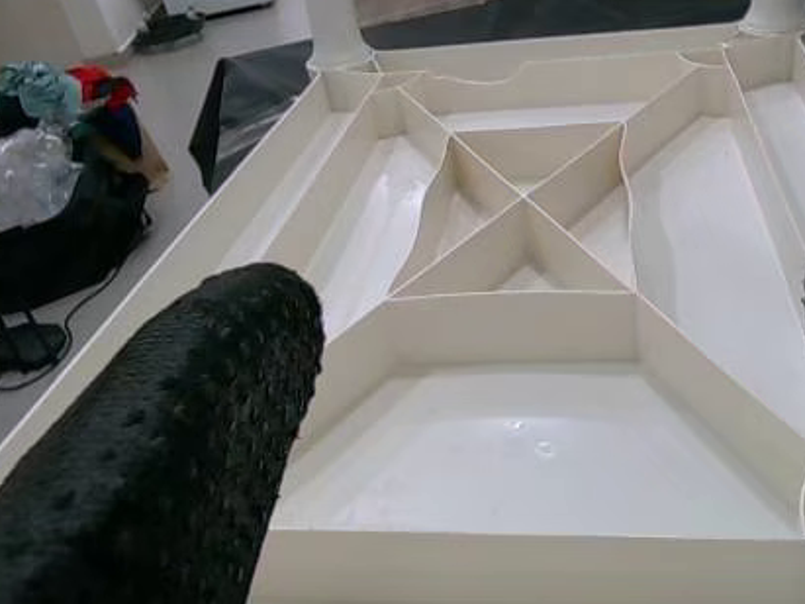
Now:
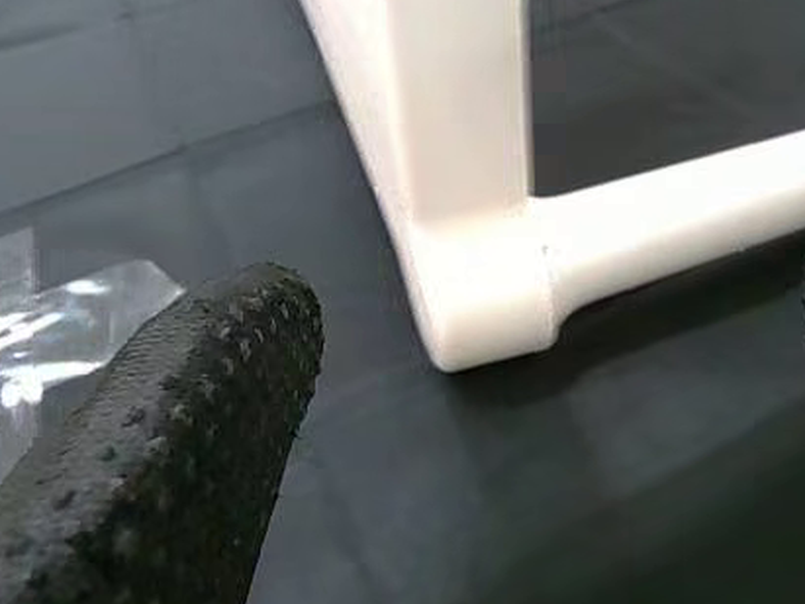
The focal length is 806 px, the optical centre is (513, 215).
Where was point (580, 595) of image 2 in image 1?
out of view
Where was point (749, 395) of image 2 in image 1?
out of view
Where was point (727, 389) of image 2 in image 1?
out of view
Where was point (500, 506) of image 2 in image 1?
out of view
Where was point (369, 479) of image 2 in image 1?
out of view
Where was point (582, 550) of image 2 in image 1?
out of view
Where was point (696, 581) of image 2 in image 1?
out of view
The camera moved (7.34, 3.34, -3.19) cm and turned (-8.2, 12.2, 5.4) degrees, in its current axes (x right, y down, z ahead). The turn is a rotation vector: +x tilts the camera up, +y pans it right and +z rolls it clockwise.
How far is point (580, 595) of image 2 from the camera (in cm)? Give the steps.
Same point in image 1: out of view, so can't triangulate
Depth by eye ~ 19.0 cm
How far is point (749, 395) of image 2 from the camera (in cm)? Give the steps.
Same point in image 1: out of view, so can't triangulate
Depth by eye ~ 22.7 cm
